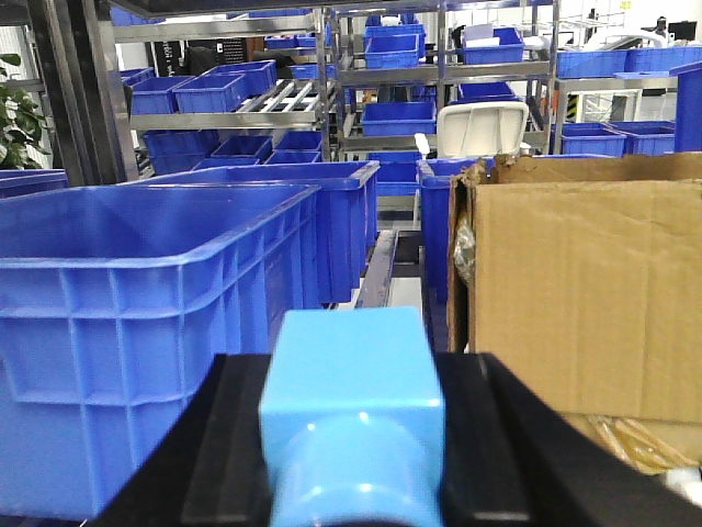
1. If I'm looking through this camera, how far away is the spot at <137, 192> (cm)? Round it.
70cm.
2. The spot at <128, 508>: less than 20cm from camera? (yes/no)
Yes.
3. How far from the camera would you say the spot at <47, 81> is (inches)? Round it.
34in.
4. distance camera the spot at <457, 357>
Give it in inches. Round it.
4in.
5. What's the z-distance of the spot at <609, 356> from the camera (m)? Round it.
0.36m.
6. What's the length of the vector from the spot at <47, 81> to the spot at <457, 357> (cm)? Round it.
95cm.
